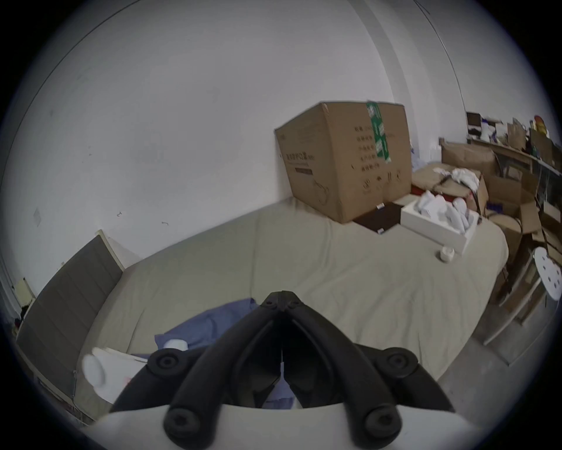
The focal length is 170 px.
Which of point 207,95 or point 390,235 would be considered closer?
point 390,235

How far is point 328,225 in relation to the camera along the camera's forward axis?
2.300 feet

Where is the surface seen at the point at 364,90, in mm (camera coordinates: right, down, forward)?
(753, -1222, 1048)

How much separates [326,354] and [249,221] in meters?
0.97

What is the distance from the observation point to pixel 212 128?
0.89 meters

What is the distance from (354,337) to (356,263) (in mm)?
232

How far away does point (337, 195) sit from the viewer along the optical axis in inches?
25.31

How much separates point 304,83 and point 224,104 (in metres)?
0.60

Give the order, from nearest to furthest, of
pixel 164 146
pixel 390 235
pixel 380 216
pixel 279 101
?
pixel 390 235 → pixel 380 216 → pixel 164 146 → pixel 279 101

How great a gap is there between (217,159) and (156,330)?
3.209ft

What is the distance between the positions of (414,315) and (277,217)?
0.79 metres

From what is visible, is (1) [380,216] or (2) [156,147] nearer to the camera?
(1) [380,216]

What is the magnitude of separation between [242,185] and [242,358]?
1108 mm

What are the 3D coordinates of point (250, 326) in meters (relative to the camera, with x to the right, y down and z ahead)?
(-0.014, 0.048, 0.069)

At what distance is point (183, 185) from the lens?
0.95 meters

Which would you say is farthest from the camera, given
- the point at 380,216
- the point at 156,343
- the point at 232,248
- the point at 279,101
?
the point at 279,101

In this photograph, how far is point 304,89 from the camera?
0.95m

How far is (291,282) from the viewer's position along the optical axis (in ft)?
1.51

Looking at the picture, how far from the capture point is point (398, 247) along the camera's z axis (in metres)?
0.45

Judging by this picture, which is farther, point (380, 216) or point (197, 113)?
point (197, 113)

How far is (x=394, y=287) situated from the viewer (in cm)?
33.3

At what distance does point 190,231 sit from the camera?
3.476 ft

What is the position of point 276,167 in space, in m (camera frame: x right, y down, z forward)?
(-0.033, -0.404, 1.110)
